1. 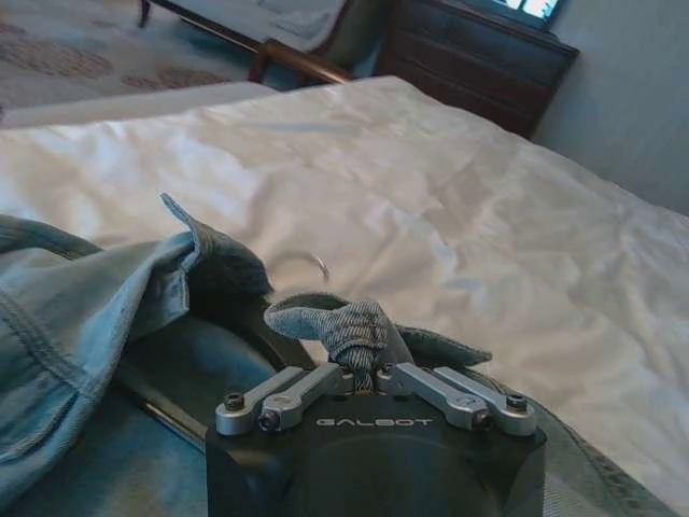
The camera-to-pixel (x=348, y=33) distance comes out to 282 centimeters.
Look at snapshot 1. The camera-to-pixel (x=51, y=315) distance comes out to 27 centimeters.
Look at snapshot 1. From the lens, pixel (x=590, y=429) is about 44 centimeters away.
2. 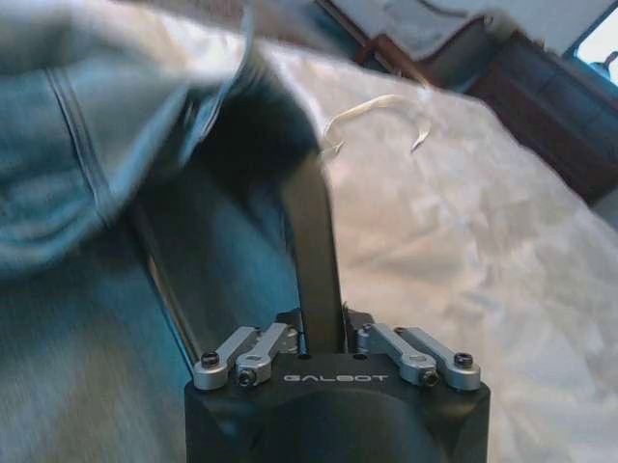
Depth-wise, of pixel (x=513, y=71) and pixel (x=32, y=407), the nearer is pixel (x=32, y=407).
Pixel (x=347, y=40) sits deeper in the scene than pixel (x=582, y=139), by 120 centimeters.
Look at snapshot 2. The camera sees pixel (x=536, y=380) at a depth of 45 centimeters.
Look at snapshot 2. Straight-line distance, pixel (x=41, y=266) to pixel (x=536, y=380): 52 centimeters.
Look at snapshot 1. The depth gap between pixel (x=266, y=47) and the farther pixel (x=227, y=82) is 131 centimeters.
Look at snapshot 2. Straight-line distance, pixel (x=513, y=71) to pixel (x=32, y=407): 310 centimeters.
